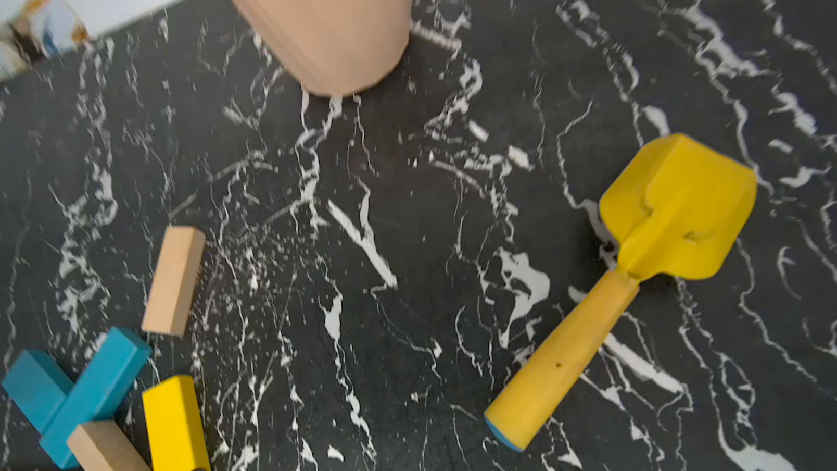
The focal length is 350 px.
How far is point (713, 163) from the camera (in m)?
0.197
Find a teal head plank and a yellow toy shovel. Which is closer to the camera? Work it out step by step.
Teal head plank: pixel (101, 387), depth ~ 24.9 cm
Yellow toy shovel: pixel (677, 203), depth ~ 18.5 cm
Compare the depths: 18.5 < 24.9
Closer to the camera: yellow toy shovel
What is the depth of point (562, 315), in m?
0.209
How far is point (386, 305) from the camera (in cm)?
23.4
